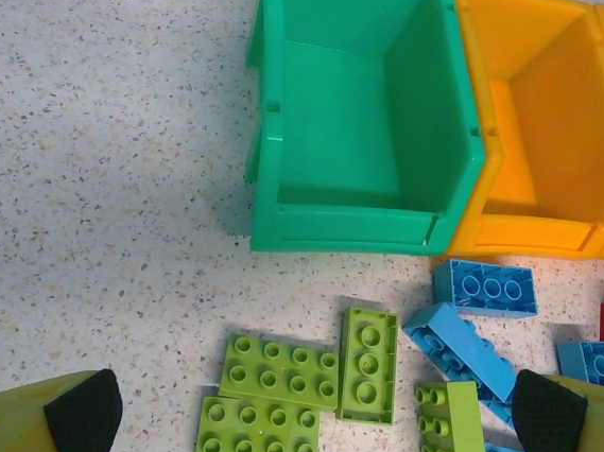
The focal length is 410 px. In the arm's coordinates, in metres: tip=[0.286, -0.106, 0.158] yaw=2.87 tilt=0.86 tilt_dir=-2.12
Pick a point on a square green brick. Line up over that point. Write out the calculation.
Square green brick: pixel (241, 431)
Spot straight below the gripper: (240, 390)
Gap right in the image: about 0.002 m
Gap up in the image: about -0.020 m
Image right, in the arm's axes = (cos(yaw), sin(yaw)) = (cos(2.87), sin(2.87)) = (-0.963, 0.268)
Image up, in the arm's axes = (-sin(yaw), cos(yaw)) = (-0.268, -0.963)
Move = gap right * image right + gap up * image up = 0.002 * (-0.963, 0.268) + (-0.020) * (-0.268, -0.963) = (0.003, 0.020) m
New position = tip + move = (0.286, -0.106) + (0.003, 0.020) = (0.289, -0.086) m
Distance to move = sqrt(0.003^2 + 0.020^2) = 0.02022 m
Lined up to begin with (within 0.02 m)? 0.02022 >= 0.02, so no
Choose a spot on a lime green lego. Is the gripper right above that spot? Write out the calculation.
Lime green lego: pixel (453, 450)
Spot straight below the gripper: (240, 390)
Gap right in the image: about 0.113 m
Gap up in the image: about -0.030 m
Image right, in the arm's axes = (cos(yaw), sin(yaw)) = (cos(2.87), sin(2.87)) = (-0.963, 0.268)
Image up, in the arm's axes = (-sin(yaw), cos(yaw)) = (-0.268, -0.963)
Move = gap right * image right + gap up * image up = 0.113 * (-0.963, 0.268) + (-0.030) * (-0.268, -0.963) = (-0.101, 0.059) m
New position = tip + move = (0.286, -0.106) + (-0.101, 0.059) = (0.185, -0.047) m
Distance to move = sqrt((-0.101)^2 + 0.059^2) = 0.117 m
Lined up (within 0.02 m)? 0.117 >= 0.02, so no
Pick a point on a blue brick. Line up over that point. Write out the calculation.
Blue brick: pixel (479, 290)
Spot straight below the gripper: (240, 390)
Gap right in the image: about 0.146 m
Gap up in the image: about 0.061 m
Image right, in the arm's axes = (cos(yaw), sin(yaw)) = (cos(2.87), sin(2.87)) = (-0.963, 0.268)
Image up, in the arm's axes = (-sin(yaw), cos(yaw)) = (-0.268, -0.963)
Move = gap right * image right + gap up * image up = 0.146 * (-0.963, 0.268) + 0.061 * (-0.268, -0.963) = (-0.157, -0.020) m
New position = tip + move = (0.286, -0.106) + (-0.157, -0.020) = (0.129, -0.126) m
Distance to move = sqrt((-0.157)^2 + (-0.020)^2) = 0.158 m
Lined up to begin with (within 0.02 m)? 0.158 >= 0.02, so no
